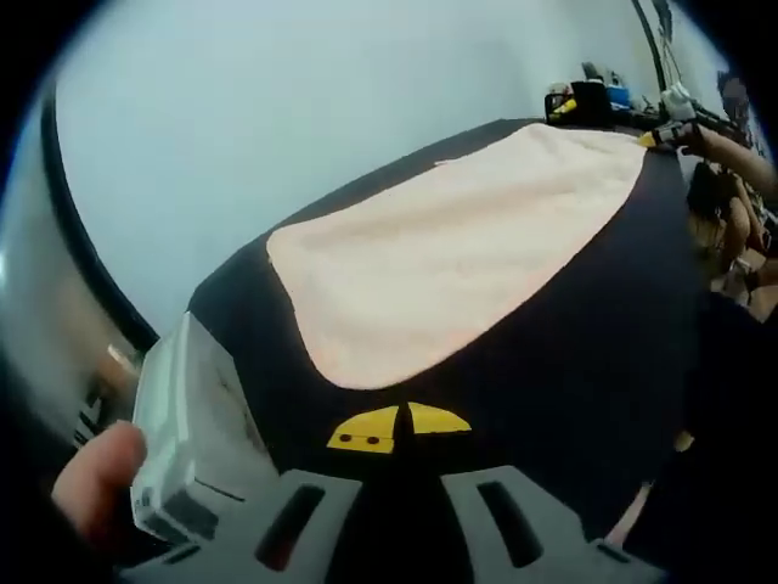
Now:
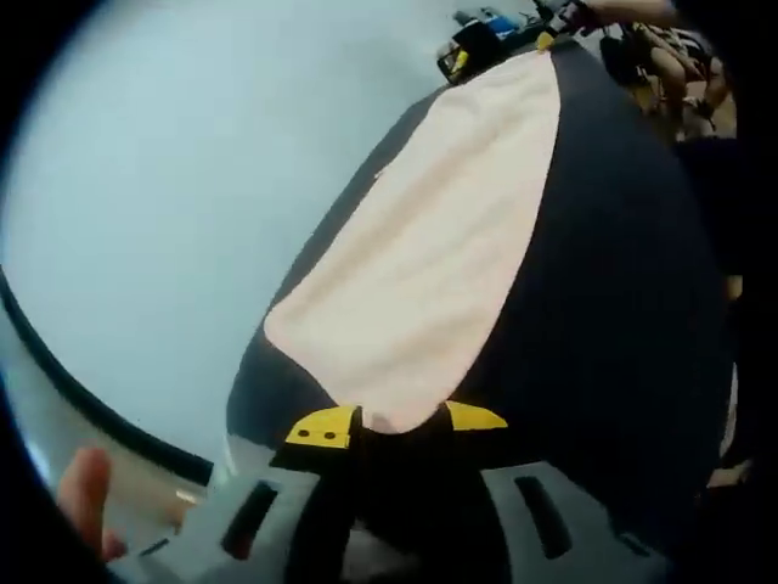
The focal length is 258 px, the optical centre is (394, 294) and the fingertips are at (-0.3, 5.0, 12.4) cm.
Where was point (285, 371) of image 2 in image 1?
[270, 285]
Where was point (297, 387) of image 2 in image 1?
[275, 310]
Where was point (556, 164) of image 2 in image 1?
[592, 246]
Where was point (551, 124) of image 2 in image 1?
[610, 210]
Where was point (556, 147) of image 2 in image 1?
[600, 232]
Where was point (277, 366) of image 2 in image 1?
[264, 277]
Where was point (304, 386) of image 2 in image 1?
[282, 314]
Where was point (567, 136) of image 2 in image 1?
[616, 227]
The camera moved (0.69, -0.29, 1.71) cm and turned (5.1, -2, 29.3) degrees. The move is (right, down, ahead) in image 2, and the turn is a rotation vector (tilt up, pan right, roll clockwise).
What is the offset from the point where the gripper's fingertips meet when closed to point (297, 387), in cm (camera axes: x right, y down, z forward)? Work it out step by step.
In image 1: (275, 310)
Lens distortion: too large to triangulate
Depth by eye ~ 23.6 cm
Right of the camera ~ -9.8 cm
Down from the camera ~ 9.4 cm
Offset = (right, down, depth) - fingertips = (-9.8, 9.4, 23.6) - (-0.3, 5.0, 12.4) = (-9.5, 4.4, 11.2) cm
Between the fingers? no
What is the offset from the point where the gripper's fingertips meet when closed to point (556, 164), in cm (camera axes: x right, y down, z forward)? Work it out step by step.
In image 1: (592, 246)
Lens distortion: too large to triangulate
Depth by eye ~ 13.2 cm
Right of the camera ~ 10.9 cm
Down from the camera ~ -8.7 cm
Offset = (right, down, depth) - fingertips = (10.9, -8.7, 13.2) - (-0.3, 5.0, 12.4) = (11.2, -13.7, 0.8) cm
Between the fingers? no
